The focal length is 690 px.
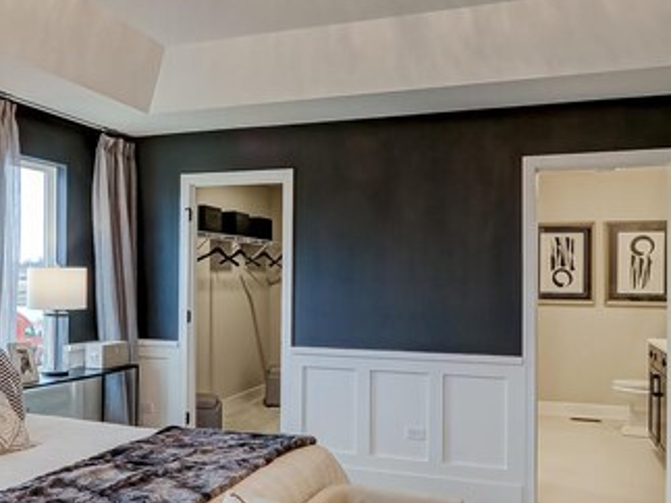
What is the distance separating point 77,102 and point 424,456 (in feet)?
10.3

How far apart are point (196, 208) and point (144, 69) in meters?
1.29

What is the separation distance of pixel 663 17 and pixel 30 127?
3.70m

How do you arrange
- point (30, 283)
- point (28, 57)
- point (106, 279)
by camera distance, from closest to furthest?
point (28, 57) → point (30, 283) → point (106, 279)

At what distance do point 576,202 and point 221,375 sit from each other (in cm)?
402

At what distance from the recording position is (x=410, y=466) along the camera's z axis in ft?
14.8

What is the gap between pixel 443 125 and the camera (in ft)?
15.1

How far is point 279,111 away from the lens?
450 centimetres

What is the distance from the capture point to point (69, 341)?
4755mm

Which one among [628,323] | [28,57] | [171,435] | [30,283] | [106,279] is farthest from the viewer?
[628,323]

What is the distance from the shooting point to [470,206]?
453cm

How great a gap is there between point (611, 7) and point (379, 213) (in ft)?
5.99

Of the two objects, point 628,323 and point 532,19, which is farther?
point 628,323

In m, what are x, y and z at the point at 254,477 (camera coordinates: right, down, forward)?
(-0.28, 0.77, 2.30)

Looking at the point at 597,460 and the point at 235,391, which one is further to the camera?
the point at 235,391

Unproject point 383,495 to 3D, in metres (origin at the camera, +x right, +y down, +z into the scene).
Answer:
(0.17, 0.87, 2.42)

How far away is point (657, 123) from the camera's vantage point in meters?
4.22

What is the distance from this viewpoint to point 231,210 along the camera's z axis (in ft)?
23.3

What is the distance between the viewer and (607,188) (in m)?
7.22

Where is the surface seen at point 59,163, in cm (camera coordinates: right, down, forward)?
(-191, -60, 475)

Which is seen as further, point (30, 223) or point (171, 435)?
point (30, 223)

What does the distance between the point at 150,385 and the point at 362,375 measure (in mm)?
1709

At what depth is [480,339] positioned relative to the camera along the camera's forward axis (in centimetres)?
445
